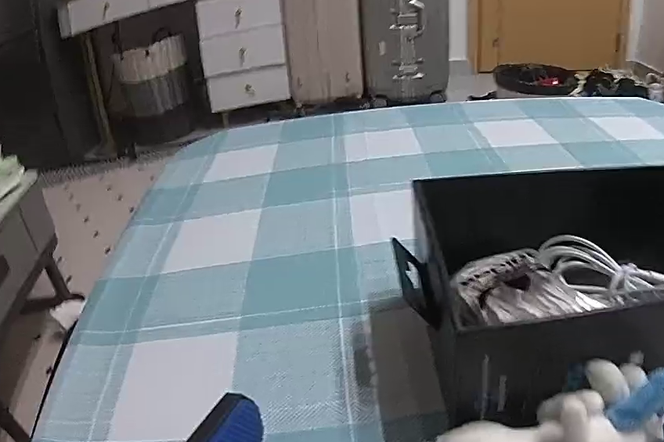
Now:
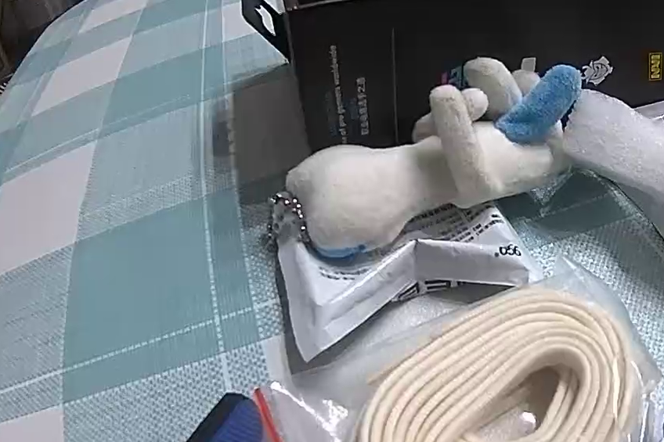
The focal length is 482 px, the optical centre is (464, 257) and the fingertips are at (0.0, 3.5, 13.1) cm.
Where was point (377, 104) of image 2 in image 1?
[512, 389]
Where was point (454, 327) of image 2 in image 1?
out of view
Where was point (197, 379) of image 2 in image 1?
out of view
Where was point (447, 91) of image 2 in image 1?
[574, 404]
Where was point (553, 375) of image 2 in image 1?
out of view
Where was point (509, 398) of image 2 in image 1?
out of view
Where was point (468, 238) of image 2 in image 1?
out of view
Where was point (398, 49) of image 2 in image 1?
[537, 358]
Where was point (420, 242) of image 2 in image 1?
out of view
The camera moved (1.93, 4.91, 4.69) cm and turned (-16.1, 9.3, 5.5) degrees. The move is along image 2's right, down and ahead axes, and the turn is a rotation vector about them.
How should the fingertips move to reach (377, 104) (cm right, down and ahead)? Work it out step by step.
Match in image 1: (512, 389)
Lens distortion: too large to triangulate
Depth ≈ 15.3 cm
Right of the camera ≈ -2.9 cm
Down from the camera ≈ -5.1 cm
From the fingertips = (right, down, depth) - fingertips = (-2.9, -5.1, 15.3) - (0.0, 3.5, 13.1) = (-2.9, -8.6, 2.2) cm
Would the fingertips close on that exact spot? no
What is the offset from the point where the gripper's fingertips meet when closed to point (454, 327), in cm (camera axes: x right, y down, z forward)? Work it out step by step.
Match in image 1: out of view, so can't triangulate
Depth ≈ 12.0 cm
Right of the camera = (x - centre x) * depth / focal length = (454 - 464) * 12.0 / 482 = -0.2 cm
Down from the camera = (y - centre y) * depth / focal length = (327 - 257) * 12.0 / 482 = 1.7 cm
From the fingertips = (right, down, depth) - fingertips = (-0.2, 1.7, 12.0) - (0.0, 3.5, 13.1) = (-0.2, -1.8, -1.1) cm
Would the fingertips close on that exact spot? no
